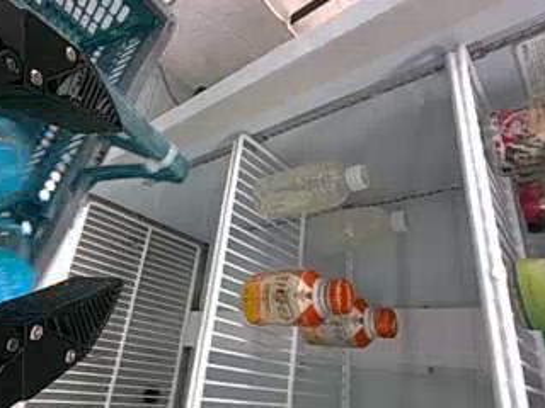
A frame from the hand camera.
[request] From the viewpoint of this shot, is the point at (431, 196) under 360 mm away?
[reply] no
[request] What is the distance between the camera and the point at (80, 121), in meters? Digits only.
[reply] 0.17
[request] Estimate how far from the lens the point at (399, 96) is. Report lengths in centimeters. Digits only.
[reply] 44
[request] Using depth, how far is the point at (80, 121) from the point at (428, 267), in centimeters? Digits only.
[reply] 60
